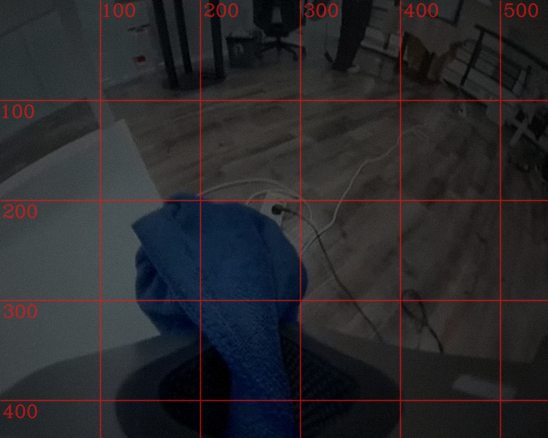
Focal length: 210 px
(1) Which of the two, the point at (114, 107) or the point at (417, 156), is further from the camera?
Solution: the point at (114, 107)
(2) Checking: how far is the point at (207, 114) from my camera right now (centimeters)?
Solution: 118.1 cm
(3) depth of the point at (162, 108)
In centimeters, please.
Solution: 122.7 cm
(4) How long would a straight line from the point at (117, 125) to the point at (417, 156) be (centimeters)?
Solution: 135.5 cm
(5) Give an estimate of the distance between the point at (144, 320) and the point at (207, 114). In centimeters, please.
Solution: 131.0 cm
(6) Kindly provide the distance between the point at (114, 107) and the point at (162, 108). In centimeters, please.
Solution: 48.5 cm
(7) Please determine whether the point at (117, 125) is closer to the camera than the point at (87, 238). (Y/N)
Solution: N
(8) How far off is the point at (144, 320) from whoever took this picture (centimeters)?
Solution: 12.4 cm
